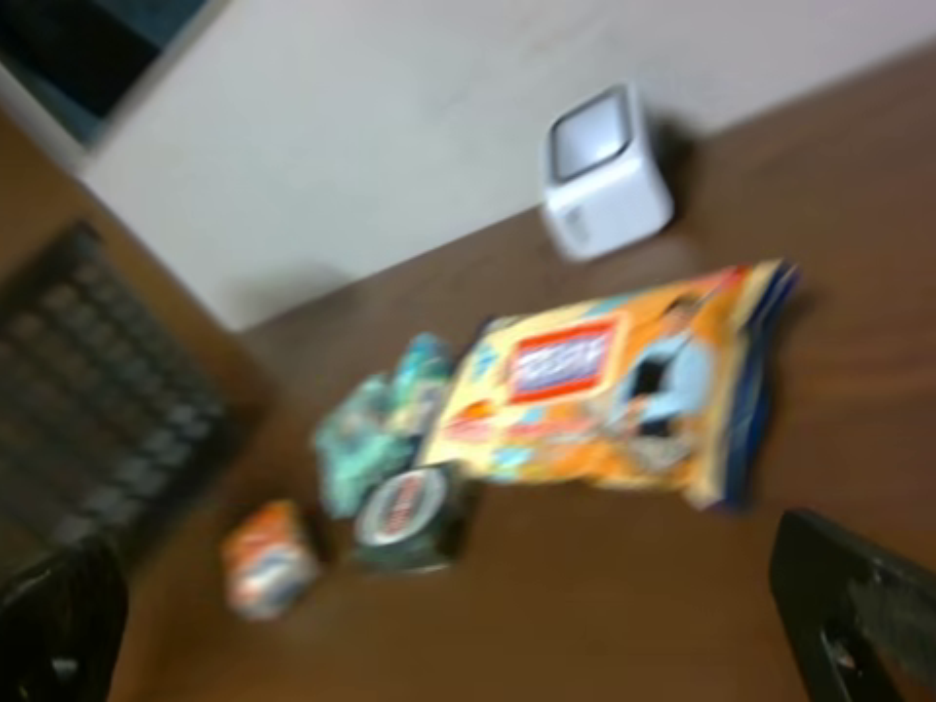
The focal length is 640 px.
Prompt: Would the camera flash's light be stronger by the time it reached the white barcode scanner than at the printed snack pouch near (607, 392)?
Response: no

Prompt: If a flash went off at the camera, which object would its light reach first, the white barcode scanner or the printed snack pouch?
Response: the printed snack pouch

